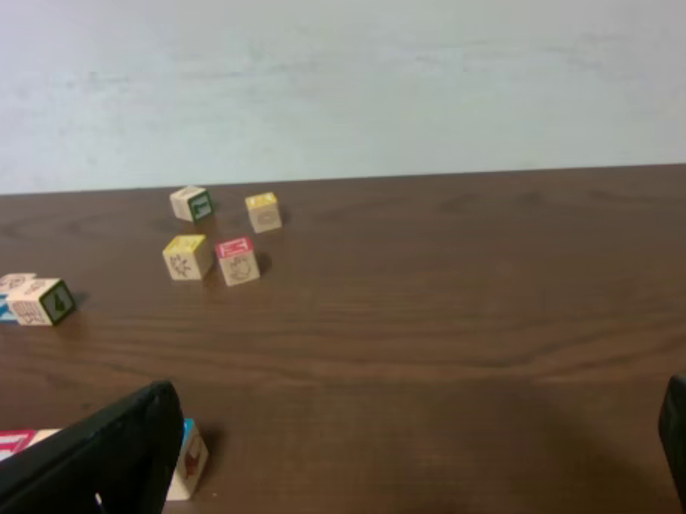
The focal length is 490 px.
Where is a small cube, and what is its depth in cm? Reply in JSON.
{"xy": [187, 254], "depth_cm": 43.4}
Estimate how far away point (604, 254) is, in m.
0.434
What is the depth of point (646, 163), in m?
0.592
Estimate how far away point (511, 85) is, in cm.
55.4
